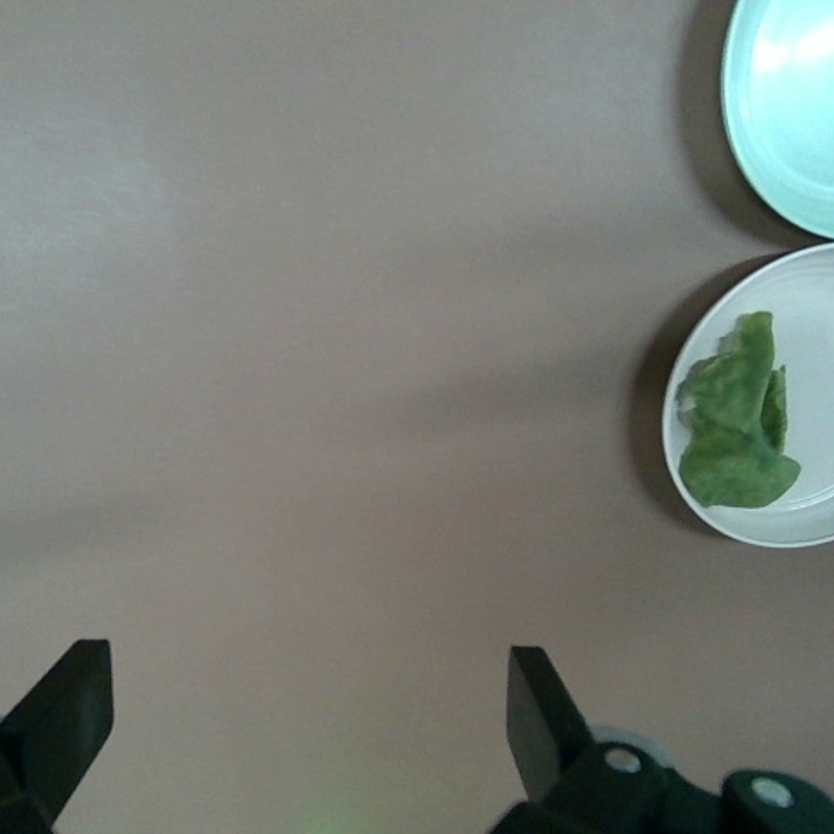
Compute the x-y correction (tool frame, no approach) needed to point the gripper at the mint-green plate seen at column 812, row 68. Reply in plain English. Roughly 0.270 meters right and 0.244 meters up.
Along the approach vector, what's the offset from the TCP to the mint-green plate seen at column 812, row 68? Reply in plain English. 0.237 meters more.
